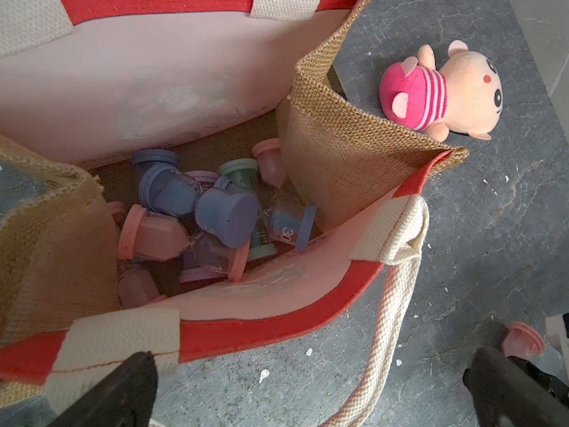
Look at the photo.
The bag at (77, 62) should sit in the middle of the final image. Trimming is not allowed, only adding canvas: which side, left or right?
left
Which side border of the image, right or left, has more space between it and the plush doll?
left
